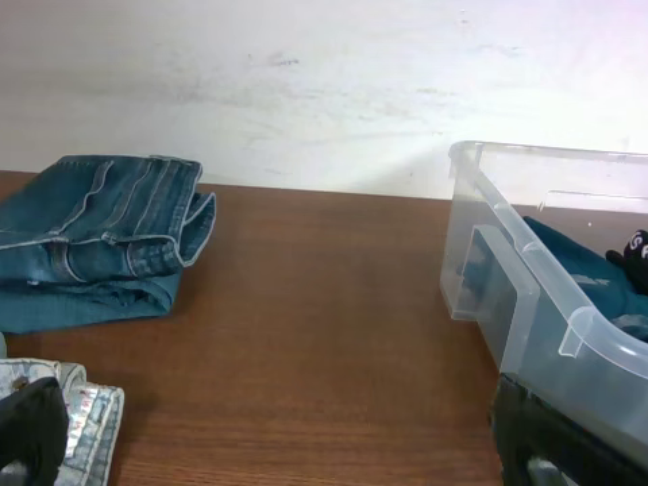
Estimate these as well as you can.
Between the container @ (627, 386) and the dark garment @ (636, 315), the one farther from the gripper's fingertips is the dark garment.
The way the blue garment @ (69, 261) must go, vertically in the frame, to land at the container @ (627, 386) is down.
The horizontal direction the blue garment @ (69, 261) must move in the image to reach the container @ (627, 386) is right.
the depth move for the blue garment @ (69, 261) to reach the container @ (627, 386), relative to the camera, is closer
